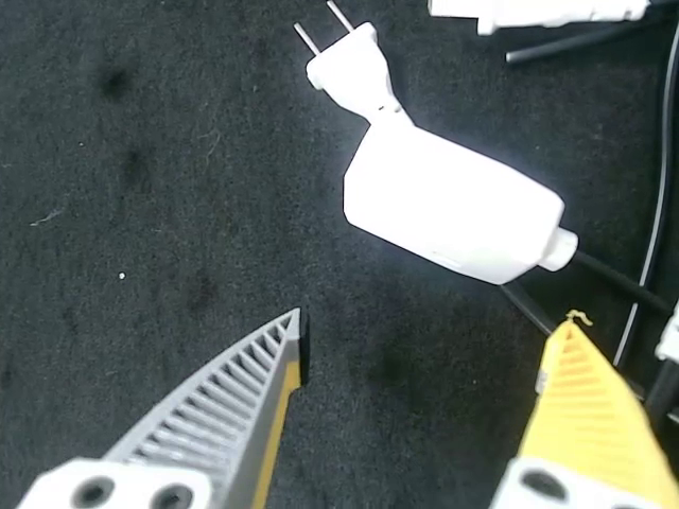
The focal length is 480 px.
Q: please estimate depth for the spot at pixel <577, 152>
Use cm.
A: 13.6
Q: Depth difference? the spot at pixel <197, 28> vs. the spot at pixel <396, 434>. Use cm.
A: 3.8
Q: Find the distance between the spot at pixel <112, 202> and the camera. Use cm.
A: 18.4
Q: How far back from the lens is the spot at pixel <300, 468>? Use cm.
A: 15.0
